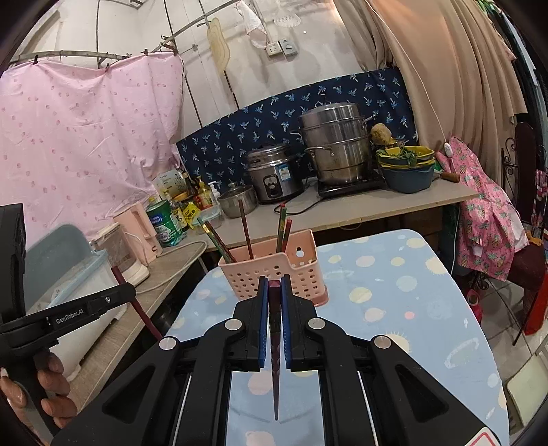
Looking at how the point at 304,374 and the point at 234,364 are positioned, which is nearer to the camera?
the point at 234,364

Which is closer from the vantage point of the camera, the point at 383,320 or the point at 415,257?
the point at 383,320

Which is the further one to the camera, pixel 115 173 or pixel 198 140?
pixel 198 140

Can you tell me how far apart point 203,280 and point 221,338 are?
25.06 inches

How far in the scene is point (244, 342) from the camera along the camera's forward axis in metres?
0.071

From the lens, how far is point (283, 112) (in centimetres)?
103.1

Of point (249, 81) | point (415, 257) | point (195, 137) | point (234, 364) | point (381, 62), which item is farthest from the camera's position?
point (195, 137)

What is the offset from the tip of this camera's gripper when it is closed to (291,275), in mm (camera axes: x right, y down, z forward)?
(28, 45, 255)

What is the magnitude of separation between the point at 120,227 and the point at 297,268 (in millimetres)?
653

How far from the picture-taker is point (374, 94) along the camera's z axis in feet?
2.858

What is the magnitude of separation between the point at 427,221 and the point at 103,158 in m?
1.416

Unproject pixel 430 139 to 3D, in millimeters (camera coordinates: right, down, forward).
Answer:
(796, -468, 801)

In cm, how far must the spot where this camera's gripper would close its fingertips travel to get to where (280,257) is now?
23.7

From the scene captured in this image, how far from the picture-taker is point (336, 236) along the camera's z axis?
2.320 ft

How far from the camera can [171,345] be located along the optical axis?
6.1 cm

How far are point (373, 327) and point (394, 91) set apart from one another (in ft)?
3.662

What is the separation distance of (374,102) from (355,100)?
0.109 m

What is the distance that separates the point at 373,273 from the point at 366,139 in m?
0.581

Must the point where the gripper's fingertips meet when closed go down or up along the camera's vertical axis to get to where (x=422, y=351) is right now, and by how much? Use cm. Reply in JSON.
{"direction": "down", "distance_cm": 14.8}

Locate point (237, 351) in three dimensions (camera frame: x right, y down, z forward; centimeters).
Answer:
(-1.3, 4.3, 6.6)

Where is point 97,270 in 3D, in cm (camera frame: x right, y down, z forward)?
(-45.9, 10.4, 39.7)

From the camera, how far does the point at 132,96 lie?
80.8cm

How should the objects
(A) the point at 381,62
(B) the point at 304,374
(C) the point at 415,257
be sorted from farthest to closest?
(A) the point at 381,62 > (C) the point at 415,257 > (B) the point at 304,374

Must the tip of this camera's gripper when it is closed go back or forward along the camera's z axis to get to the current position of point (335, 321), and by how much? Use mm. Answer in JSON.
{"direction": "forward", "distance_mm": 228}

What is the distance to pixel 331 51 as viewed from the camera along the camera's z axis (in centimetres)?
89.7

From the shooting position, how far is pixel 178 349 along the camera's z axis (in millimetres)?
61

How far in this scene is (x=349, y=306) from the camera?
14.82 inches
